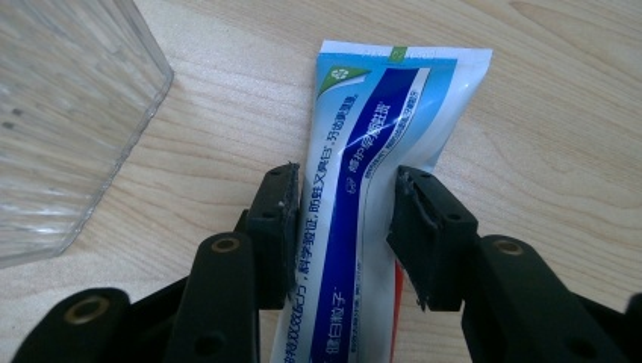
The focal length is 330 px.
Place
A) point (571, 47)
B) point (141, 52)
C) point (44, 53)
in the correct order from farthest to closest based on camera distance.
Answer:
point (571, 47), point (141, 52), point (44, 53)

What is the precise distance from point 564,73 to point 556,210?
6.1 centimetres

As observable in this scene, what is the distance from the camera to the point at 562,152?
13.7cm

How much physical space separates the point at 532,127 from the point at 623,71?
0.05 metres

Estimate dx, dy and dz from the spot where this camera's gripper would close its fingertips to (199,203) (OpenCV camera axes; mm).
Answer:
(-53, 1, 7)

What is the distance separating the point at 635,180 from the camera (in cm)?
13.8

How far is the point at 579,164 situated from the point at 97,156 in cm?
18.2

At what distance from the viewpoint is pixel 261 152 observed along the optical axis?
12.4 cm

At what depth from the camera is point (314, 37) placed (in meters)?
0.13

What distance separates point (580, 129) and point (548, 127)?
1.5 cm

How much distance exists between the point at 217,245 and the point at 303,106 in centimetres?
7.6

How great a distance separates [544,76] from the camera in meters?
0.14

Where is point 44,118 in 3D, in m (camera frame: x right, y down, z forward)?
(-0.065, -0.015, 0.077)

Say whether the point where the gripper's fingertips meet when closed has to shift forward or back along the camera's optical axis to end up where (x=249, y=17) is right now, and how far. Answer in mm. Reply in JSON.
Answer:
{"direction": "forward", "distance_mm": 18}

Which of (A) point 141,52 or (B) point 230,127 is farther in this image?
(B) point 230,127

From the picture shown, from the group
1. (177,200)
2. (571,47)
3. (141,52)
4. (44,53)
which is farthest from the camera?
(571,47)

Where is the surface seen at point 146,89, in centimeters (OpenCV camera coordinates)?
(-5.8, -3.1, 10.9)

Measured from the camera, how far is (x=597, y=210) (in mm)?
135

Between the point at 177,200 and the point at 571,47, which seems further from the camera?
the point at 571,47

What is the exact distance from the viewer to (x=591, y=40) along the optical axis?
0.14 metres

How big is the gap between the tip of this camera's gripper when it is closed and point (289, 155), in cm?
2.9

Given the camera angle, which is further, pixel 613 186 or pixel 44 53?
pixel 613 186

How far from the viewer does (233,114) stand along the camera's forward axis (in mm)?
125

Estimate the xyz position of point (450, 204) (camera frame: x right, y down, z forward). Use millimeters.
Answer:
(28, 5, 72)

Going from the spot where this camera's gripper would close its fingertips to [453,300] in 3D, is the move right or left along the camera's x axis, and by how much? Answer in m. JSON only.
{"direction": "right", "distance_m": 0.020}

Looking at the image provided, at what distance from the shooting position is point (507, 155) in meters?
0.13

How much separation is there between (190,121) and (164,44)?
0.106 ft
